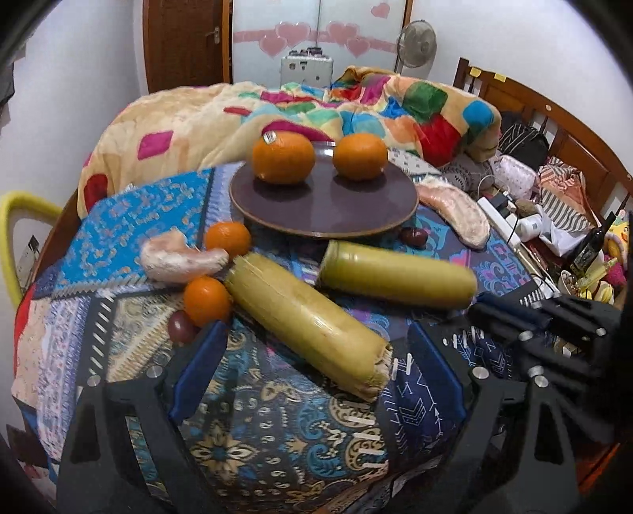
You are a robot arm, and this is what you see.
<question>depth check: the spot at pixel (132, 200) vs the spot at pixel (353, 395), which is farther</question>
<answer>The spot at pixel (132, 200), I'd say.</answer>
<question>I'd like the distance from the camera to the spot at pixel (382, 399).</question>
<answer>The spot at pixel (382, 399) sits about 11.8 centimeters away.</answer>
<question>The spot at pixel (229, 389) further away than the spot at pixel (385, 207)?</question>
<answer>No.</answer>
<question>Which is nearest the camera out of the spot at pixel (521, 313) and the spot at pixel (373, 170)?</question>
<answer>The spot at pixel (521, 313) is in front.</answer>
